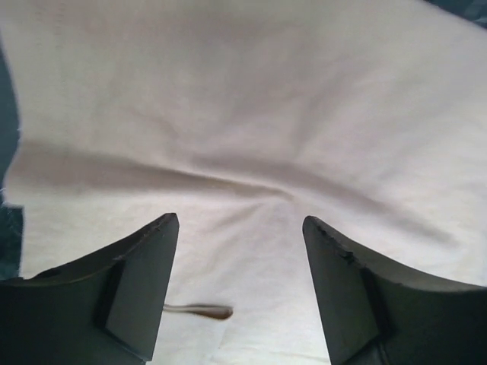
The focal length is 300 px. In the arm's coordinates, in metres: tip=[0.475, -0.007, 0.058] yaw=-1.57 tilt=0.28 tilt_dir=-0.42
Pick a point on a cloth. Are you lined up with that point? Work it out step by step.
Cloth: pixel (246, 118)
Where the gripper would land: (233, 174)
Offset right in the image ≈ 0.008 m
Offset up in the image ≈ 0.037 m
Image right, in the arm's axes = (cos(yaw), sin(yaw)) = (cos(-1.57), sin(-1.57)) = (0.001, -1.000)
Image up, in the arm's axes = (-sin(yaw), cos(yaw)) = (1.000, 0.001)
Move = offset right * image right + offset up * image up = 0.008 * (0.001, -1.000) + 0.037 * (1.000, 0.001) = (0.037, -0.008) m
Target = tip + move = (0.475, -0.007) + (0.037, -0.008) = (0.512, -0.015) m
Length of the move = sqrt(0.037^2 + (-0.008)^2) = 0.038 m
Lined up (within 0.02 m)? 0.038 >= 0.02, so no
